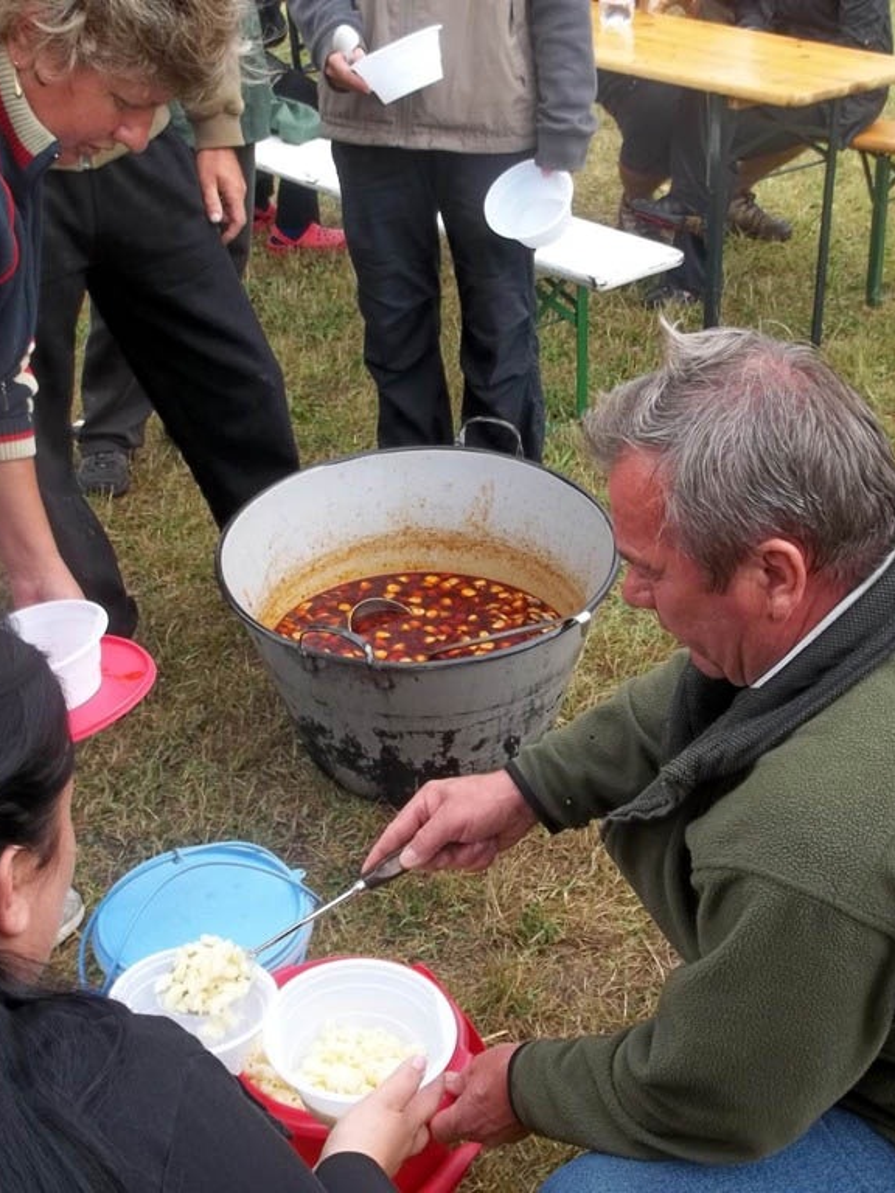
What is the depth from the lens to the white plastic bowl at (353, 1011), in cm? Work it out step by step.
Edges: (273, 1068), (445, 996)
True size across the view: about 28.5 cm
Apparent size = sqrt((445 - 273)^2 + (1068 - 996)^2) = 186 px
Focal length: about 1360 px
Depth = focal length * true size / apparent size = 1360 * 28.5 / 186 = 208.4 cm
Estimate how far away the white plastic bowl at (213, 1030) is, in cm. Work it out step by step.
Edges: (124, 971), (254, 1050)
True size across the view: about 23.1 cm
Apparent size = sqrt((254 - 124)^2 + (1050 - 971)^2) = 152 px
Depth = focal length * true size / apparent size = 1360 * 23.1 / 152 = 206.7 cm
